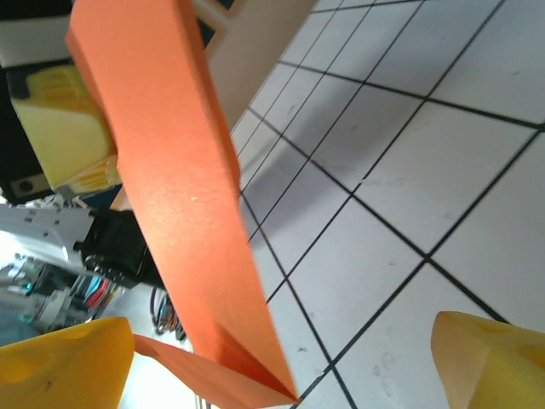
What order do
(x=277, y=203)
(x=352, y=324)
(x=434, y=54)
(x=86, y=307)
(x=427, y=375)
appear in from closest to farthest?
(x=427, y=375), (x=352, y=324), (x=434, y=54), (x=277, y=203), (x=86, y=307)

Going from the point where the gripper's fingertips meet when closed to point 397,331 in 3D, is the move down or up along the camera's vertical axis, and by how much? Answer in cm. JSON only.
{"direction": "down", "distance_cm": 4.3}

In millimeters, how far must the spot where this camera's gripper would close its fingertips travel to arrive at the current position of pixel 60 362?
52

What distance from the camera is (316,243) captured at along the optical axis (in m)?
0.309

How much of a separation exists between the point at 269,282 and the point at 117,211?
23.0 cm

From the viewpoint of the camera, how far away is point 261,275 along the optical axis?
0.356 m

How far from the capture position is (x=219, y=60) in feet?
2.158

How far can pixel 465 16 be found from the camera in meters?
0.284

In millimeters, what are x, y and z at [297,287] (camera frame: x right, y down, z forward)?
(23, 71, 303)

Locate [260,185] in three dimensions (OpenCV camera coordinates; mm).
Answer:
(-16, -31, 454)

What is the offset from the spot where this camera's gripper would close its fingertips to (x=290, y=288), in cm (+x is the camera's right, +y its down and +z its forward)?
(1.5, 3.9, 21.7)

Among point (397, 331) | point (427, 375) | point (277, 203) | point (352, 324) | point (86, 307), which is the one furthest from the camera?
point (86, 307)

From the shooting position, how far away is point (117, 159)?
12.3cm

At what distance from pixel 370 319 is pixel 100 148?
0.195 meters

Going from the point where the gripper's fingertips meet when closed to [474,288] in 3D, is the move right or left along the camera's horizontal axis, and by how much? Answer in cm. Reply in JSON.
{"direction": "right", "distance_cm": 11.0}

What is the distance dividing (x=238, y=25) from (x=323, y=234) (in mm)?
512

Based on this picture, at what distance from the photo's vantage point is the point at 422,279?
21.1 centimetres

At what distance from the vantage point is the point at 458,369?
0.267 feet

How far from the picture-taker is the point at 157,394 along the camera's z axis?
43.4 cm

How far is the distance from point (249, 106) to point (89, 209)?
346mm

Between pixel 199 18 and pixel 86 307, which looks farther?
pixel 86 307

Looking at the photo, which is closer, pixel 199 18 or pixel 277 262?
pixel 277 262

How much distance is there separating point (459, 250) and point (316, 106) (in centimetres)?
27.8

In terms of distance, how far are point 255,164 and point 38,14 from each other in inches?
13.85

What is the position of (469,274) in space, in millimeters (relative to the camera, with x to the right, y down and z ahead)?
(113, 38, 190)

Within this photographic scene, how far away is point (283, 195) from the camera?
39.2cm

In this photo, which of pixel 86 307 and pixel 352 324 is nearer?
pixel 352 324
